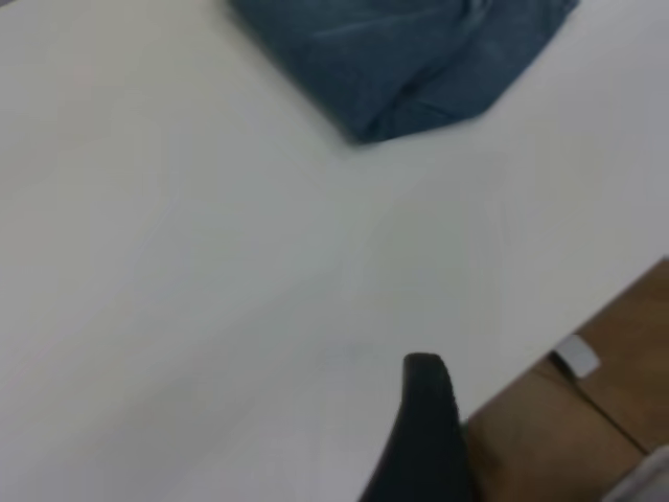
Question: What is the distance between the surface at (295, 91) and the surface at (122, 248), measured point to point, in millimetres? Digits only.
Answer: 209

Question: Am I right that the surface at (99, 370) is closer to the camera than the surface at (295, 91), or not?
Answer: Yep.

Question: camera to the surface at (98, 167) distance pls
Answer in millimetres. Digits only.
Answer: 541

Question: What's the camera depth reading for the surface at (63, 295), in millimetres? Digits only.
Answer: 484

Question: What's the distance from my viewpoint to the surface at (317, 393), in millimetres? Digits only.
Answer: 452

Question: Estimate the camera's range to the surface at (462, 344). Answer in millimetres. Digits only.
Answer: 471

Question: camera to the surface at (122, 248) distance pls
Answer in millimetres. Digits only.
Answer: 505

